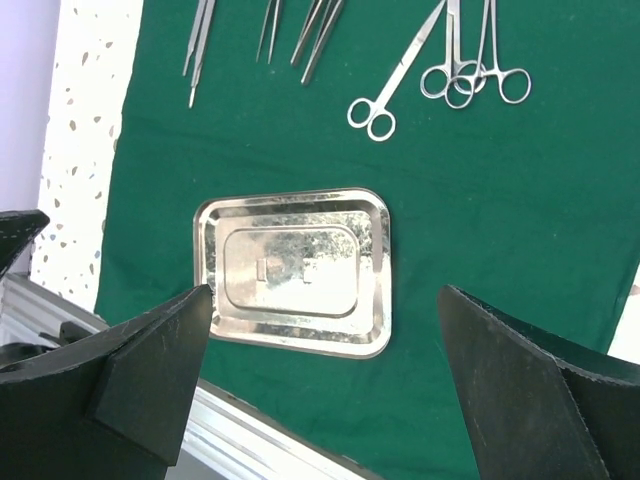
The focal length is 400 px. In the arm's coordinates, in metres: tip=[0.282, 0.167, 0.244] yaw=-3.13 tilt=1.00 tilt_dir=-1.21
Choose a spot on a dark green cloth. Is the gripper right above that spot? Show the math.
Dark green cloth: pixel (512, 202)
Spot straight below the gripper: (447, 274)
Error right in the image ≈ 0.055 m
Error up in the image ≈ 0.061 m
Image right, in the arm's axes = (cos(yaw), sin(yaw)) = (cos(-3.13), sin(-3.13)) = (-1.000, -0.012)
Image up, in the arm's axes = (-sin(yaw), cos(yaw)) = (0.012, -1.000)
Move = error right × image right + error up × image up = 0.055 × (-1.000, -0.012) + 0.061 × (0.012, -1.000) = (-0.054, -0.062) m
Target = tip + move = (0.282, 0.167) + (-0.054, -0.062) = (0.228, 0.105) m
Length of the move = √((-0.054)² + (-0.062)²) = 0.082 m
Lined up (within 0.02 m)? 0.082 ≥ 0.02, so no
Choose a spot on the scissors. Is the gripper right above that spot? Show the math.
Scissors: pixel (378, 110)
Spot straight below the gripper: (447, 274)
Error right in the image ≈ -0.062 m
Error up in the image ≈ 0.158 m
Image right, in the arm's axes = (cos(yaw), sin(yaw)) = (cos(-3.13), sin(-3.13)) = (-1.000, -0.012)
Image up, in the arm's axes = (-sin(yaw), cos(yaw)) = (0.012, -1.000)
Move = error right × image right + error up × image up = -0.062 × (-1.000, -0.012) + 0.158 × (0.012, -1.000) = (0.064, -0.157) m
Target = tip + move = (0.282, 0.167) + (0.064, -0.157) = (0.346, 0.010) m
Length of the move = √(0.064² + (-0.157)²) = 0.170 m
Lined up (within 0.02 m)? 0.170 ≥ 0.02, so no
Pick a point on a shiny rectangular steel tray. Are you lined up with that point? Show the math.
Shiny rectangular steel tray: pixel (294, 265)
Spot straight below the gripper: (447, 274)
Error right in the image ≈ -0.160 m
Error up in the image ≈ 0.007 m
Image right, in the arm's axes = (cos(yaw), sin(yaw)) = (cos(-3.13), sin(-3.13)) = (-1.000, -0.012)
Image up, in the arm's axes = (-sin(yaw), cos(yaw)) = (0.012, -1.000)
Move = error right × image right + error up × image up = -0.160 × (-1.000, -0.012) + 0.007 × (0.012, -1.000) = (0.160, -0.005) m
Target = tip + move = (0.282, 0.167) + (0.160, -0.005) = (0.442, 0.162) m
Length of the move = √(0.160² + (-0.005)²) = 0.160 m
Lined up (within 0.02 m)? 0.160 ≥ 0.02, so no
